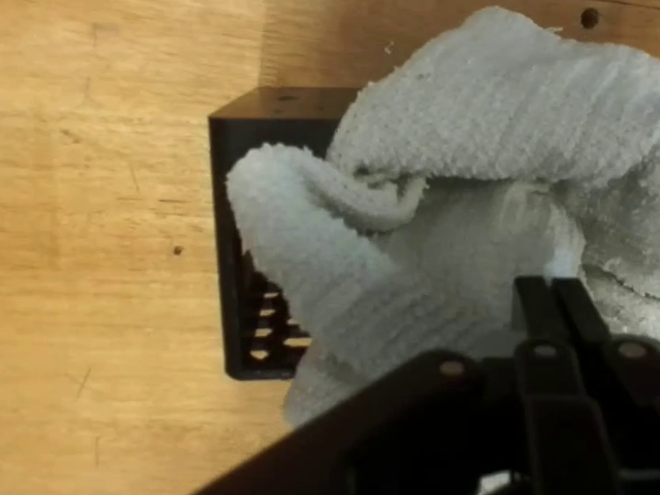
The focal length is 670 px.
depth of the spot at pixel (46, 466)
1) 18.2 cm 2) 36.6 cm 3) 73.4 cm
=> 2
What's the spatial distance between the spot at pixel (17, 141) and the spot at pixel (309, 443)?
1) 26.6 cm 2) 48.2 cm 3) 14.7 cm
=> 1
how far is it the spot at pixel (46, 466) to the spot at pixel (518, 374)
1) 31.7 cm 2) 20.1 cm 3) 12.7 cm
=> 1
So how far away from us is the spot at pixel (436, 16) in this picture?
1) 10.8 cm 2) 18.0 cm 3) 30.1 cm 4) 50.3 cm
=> 3
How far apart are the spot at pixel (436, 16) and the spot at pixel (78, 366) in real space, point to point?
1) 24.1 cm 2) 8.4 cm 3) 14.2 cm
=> 1
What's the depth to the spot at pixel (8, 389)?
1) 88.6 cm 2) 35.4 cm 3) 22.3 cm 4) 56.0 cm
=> 2
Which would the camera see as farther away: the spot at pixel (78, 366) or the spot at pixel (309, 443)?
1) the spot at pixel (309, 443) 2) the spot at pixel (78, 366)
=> 2
